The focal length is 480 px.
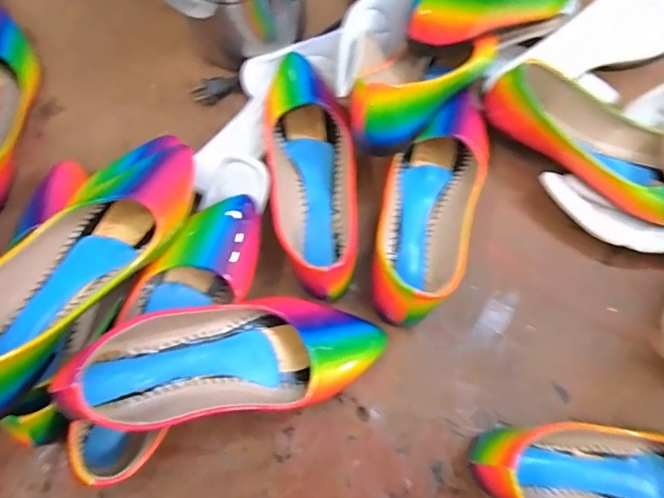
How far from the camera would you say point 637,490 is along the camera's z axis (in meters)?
0.383

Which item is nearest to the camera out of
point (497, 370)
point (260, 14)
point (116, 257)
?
point (116, 257)

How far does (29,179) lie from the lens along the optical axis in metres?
0.487

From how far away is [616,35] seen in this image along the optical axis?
499 mm

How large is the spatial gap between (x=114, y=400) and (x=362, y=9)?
40.7 centimetres

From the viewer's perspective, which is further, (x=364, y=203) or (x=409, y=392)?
(x=364, y=203)

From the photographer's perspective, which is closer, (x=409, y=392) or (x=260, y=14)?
(x=409, y=392)

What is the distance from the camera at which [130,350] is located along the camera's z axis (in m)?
0.360

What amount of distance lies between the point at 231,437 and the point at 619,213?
40.3 centimetres

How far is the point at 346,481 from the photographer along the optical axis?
1.286ft

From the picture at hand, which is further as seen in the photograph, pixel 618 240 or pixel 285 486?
pixel 618 240

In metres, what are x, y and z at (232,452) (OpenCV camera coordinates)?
(-0.082, 0.169, 0.399)

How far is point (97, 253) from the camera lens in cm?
38.5

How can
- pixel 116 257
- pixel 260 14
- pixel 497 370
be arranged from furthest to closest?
pixel 260 14
pixel 497 370
pixel 116 257

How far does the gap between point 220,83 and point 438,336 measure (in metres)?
0.341

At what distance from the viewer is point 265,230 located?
0.451 metres

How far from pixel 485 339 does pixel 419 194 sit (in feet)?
0.485

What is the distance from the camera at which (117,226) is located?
39.8cm

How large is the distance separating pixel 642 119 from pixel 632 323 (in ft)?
0.645

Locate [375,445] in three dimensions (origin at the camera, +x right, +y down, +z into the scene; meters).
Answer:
(0.036, 0.162, 0.401)

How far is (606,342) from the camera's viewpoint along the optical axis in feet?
1.410

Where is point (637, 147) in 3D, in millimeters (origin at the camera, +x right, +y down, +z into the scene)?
(287, -96, 466)

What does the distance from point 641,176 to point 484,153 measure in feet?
0.490
